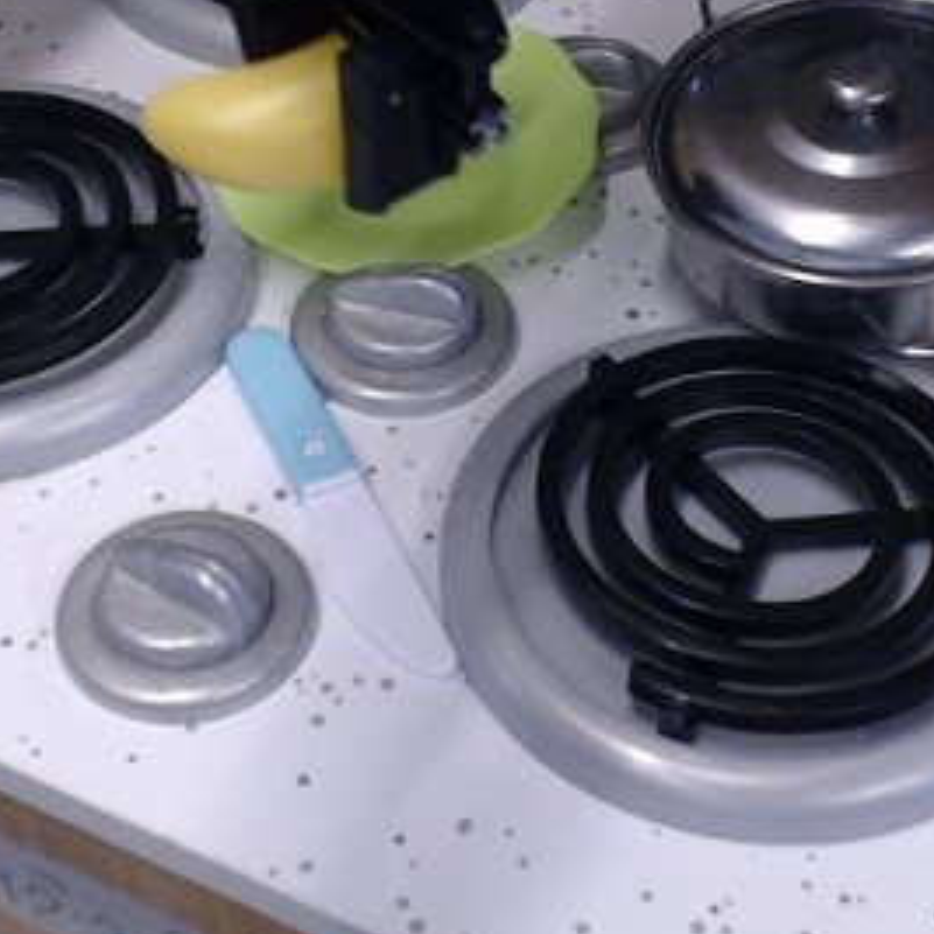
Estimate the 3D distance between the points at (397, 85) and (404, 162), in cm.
3.7
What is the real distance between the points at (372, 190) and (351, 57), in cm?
3.7
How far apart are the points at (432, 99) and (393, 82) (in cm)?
0.9
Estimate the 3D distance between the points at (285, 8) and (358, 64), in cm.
4.7
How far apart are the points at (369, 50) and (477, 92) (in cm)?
2.7
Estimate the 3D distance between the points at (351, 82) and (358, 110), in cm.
0.7
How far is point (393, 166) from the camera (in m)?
0.476
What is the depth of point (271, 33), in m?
0.483
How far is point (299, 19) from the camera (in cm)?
48.6
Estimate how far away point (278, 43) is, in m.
0.487
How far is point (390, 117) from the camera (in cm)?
44.9
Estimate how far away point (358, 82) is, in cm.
44.4
